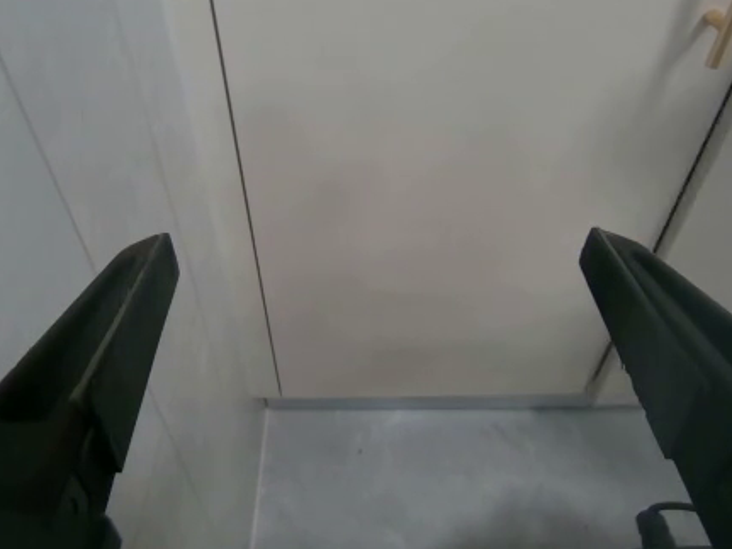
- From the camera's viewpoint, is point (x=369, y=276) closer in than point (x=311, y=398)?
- Yes.
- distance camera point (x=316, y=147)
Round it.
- The estimated depth of point (x=316, y=147) from the camera is 46 centimetres.
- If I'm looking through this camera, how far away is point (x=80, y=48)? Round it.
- The camera's distance to point (x=80, y=48) comes out to 25 centimetres.
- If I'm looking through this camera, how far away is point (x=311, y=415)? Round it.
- In this image, the depth of point (x=311, y=415) is roughly 84 centimetres.
